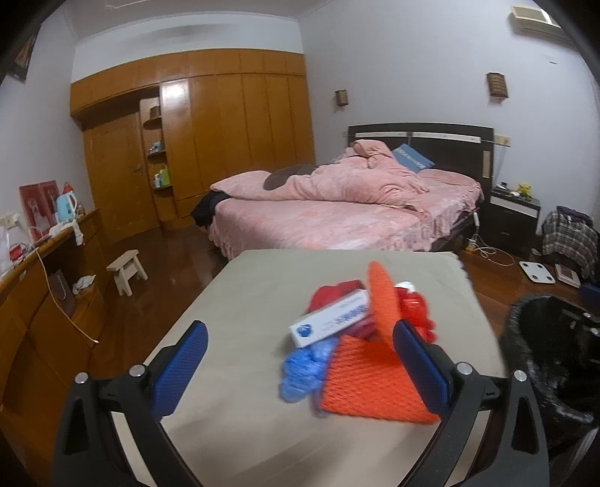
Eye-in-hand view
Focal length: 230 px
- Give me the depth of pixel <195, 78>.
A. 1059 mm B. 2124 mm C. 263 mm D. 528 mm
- B.
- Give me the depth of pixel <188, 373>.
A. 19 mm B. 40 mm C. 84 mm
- C.
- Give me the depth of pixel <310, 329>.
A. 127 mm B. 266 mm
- B.
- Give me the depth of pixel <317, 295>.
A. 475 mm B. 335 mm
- B.
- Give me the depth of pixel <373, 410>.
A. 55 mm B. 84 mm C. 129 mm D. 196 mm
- D.
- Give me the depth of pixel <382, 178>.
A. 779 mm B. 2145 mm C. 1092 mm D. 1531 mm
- C.
